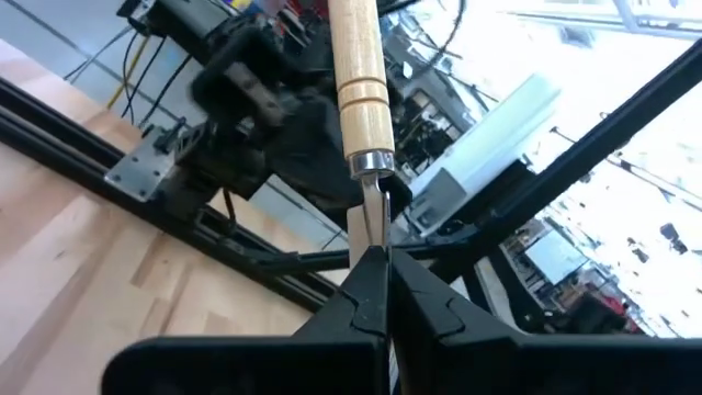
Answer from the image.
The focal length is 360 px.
<question>What's the distance to the point at (162, 134) from the camera position, in centimeters? Digits only.</question>
<answer>52.7</answer>
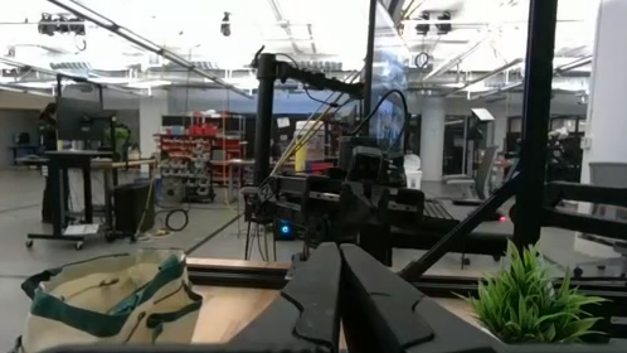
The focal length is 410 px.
<question>What's the distance to the point at (47, 67) from the camera position, in centimeters? Digits only.</question>
<answer>474.1</answer>
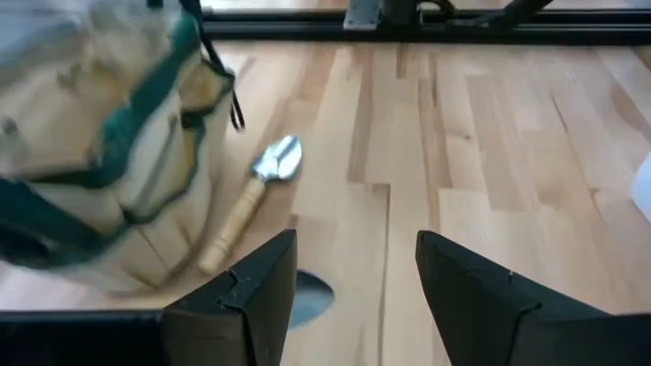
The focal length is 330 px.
<question>What's the distance to the point at (616, 44) from the camera position, in centimeters? Digits only.</question>
<answer>43.5</answer>
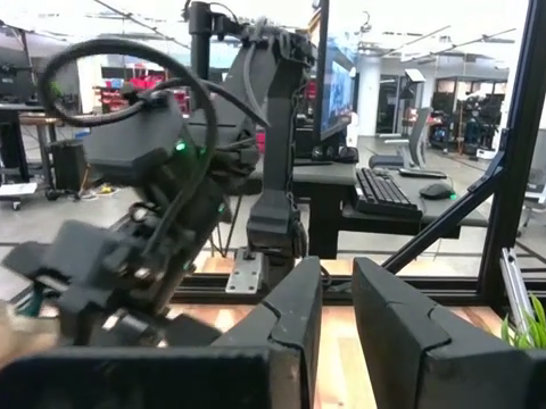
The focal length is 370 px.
<question>What's the distance to the point at (364, 223) from the camera position, in centimeters? Digits only.</question>
<answer>85.7</answer>
